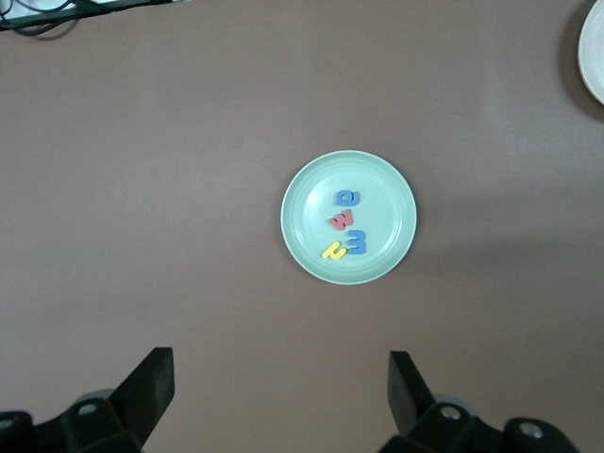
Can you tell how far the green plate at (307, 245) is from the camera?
56.9cm
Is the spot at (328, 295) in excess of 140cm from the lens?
No
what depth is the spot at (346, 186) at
55.8cm
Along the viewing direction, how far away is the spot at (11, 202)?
62.1cm
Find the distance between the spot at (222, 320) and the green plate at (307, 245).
19.2cm
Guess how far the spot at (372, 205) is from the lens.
55.7cm
